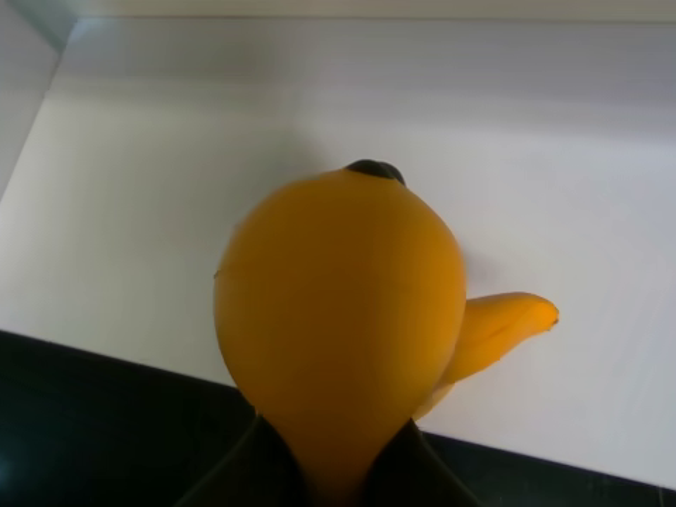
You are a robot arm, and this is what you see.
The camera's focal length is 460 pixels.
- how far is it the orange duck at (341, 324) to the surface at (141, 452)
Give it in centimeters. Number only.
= 16.8
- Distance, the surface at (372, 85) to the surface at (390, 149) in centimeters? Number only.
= 3.8
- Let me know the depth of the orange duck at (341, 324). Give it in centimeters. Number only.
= 7.4
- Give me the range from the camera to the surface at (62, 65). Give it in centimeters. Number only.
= 26.8
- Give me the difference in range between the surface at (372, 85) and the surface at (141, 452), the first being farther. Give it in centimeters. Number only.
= 3.2
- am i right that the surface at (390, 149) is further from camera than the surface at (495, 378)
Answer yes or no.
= yes
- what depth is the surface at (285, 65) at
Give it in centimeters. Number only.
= 24.0
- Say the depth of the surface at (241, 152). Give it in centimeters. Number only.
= 22.8
